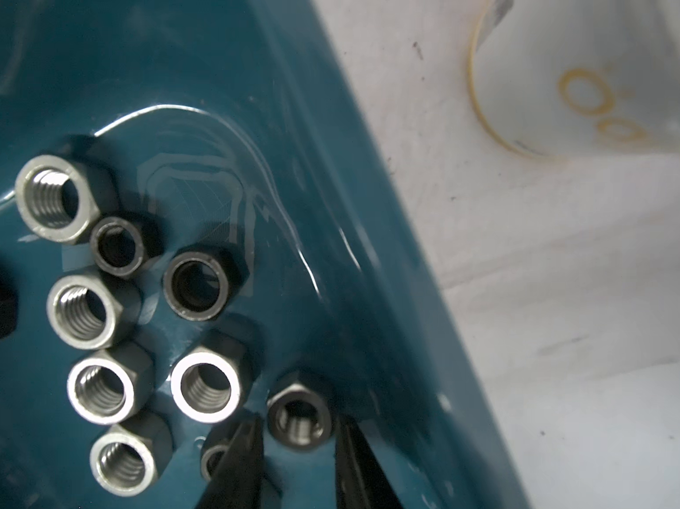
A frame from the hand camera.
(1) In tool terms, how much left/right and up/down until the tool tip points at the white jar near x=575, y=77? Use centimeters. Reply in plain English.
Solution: 5cm right and 9cm up in the tool frame.
